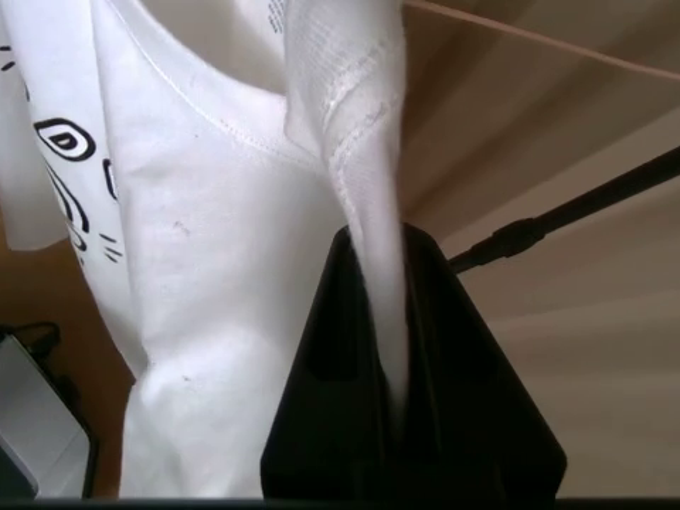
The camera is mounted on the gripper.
Let me know the depth of pixel [469, 210]. -> It's roughly 35.8 inches from the lens.
As seen in the photo, which lies farther from the camera: pixel [82, 299] or pixel [63, 441]? -> My answer is pixel [82, 299].
Of pixel [598, 417] and pixel [642, 145], which is a longer way from the camera? -> Pixel [598, 417] is the farther one.
Would you say pixel [488, 169] or pixel [422, 174] is farther from the camera? -> Farther: pixel [422, 174]
